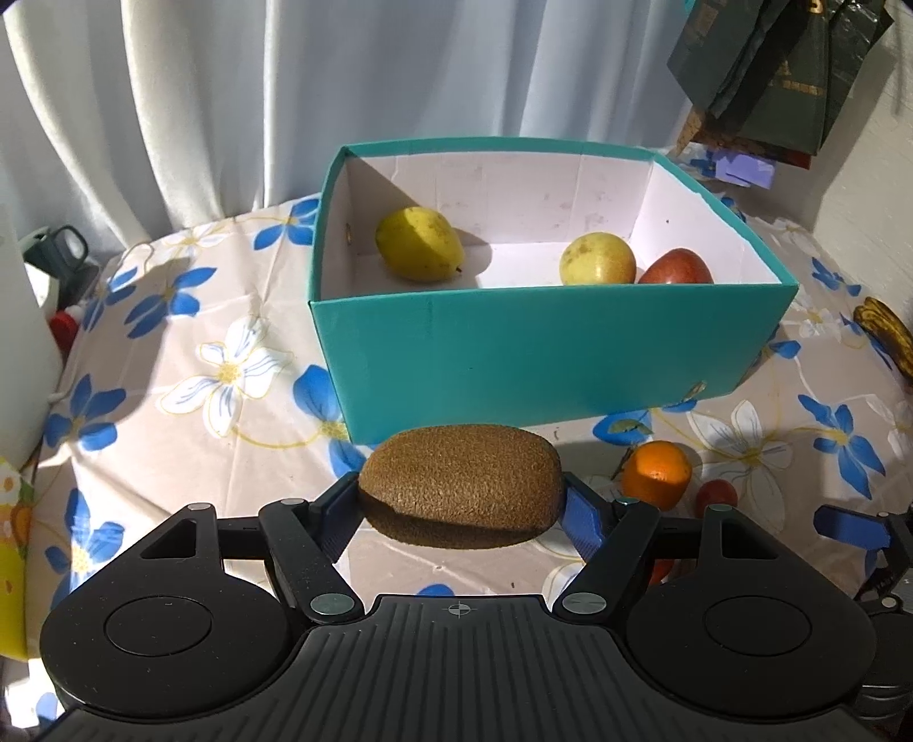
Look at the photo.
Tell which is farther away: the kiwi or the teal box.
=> the teal box
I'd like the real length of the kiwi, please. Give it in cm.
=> about 6.3cm
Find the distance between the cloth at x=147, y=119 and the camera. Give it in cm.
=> about 29.2cm
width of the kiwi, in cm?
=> about 4.0cm
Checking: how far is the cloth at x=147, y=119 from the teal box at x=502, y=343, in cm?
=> about 43.5cm
